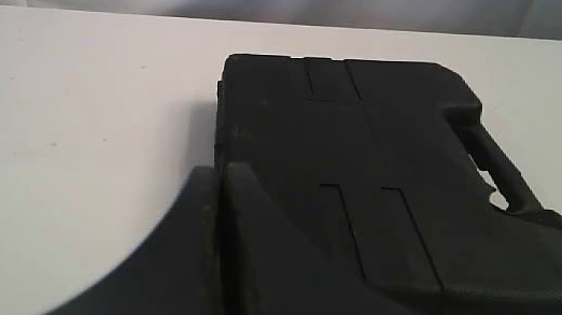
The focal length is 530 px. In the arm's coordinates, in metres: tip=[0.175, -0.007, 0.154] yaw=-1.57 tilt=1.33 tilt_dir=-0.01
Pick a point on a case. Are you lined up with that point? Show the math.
Case: pixel (379, 171)
Spot straight below the gripper: below the picture
Gap right in the picture: about 0.112 m
Gap up in the picture: about 0.173 m
Picture right, in the arm's axes = (cos(yaw), sin(yaw)) = (cos(-1.57), sin(-1.57)) = (0.001, -1.000)
Picture up, in the arm's axes = (-sin(yaw), cos(yaw)) = (1.000, 0.001)
Move = gap right * picture right + gap up * picture up = 0.112 * (0.001, -1.000) + 0.173 * (1.000, 0.001) = (0.173, -0.112) m
Goal = tip + move = (0.175, -0.007) + (0.173, -0.112) = (0.348, -0.119) m
Distance to move = sqrt(0.173^2 + (-0.112)^2) = 0.206 m
Lined up (within 0.02 m)? 0.206 >= 0.02, so no
